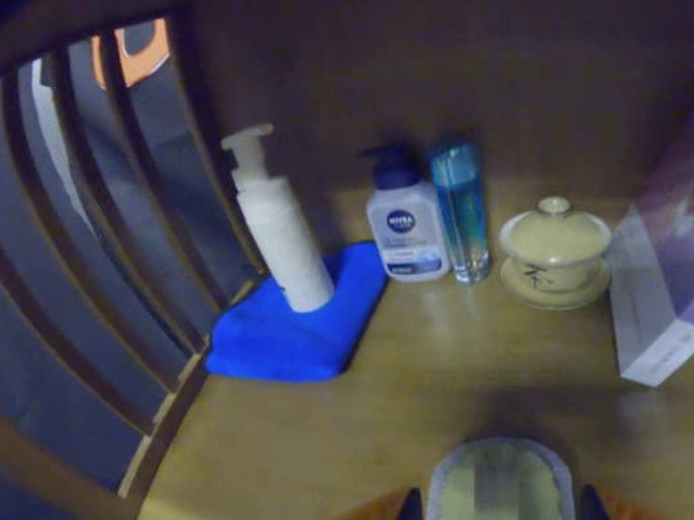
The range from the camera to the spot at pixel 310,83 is 32.2 cm.
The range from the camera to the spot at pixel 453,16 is 24.8 cm.
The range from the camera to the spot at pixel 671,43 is 19.0 cm.
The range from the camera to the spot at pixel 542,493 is 13.7 cm.
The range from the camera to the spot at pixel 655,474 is 14.8 cm.
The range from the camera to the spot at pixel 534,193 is 30.8 cm.
